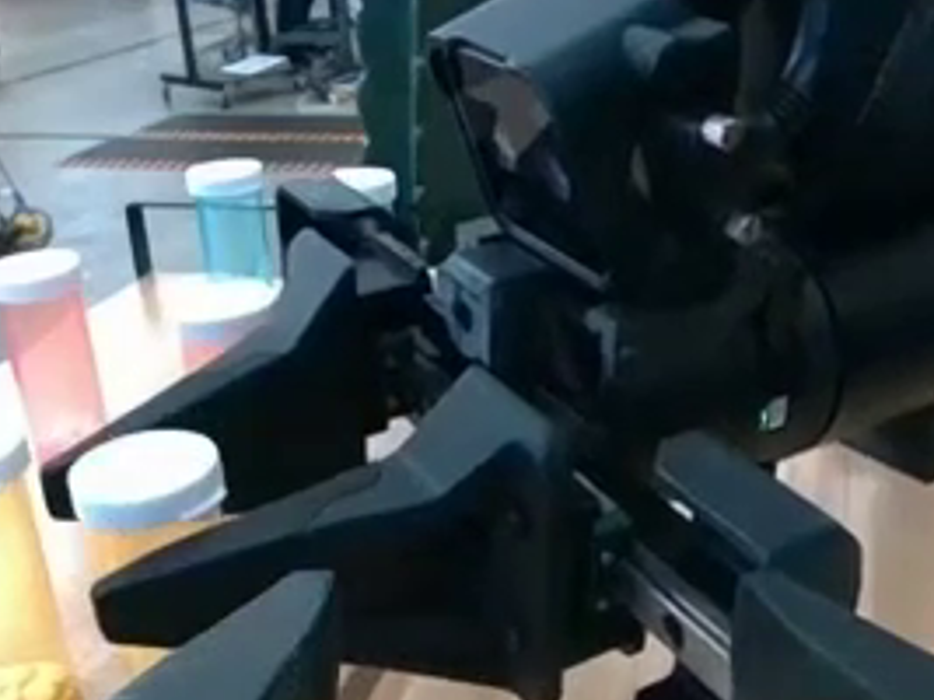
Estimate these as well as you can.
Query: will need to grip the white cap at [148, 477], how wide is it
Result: 2.5 centimeters
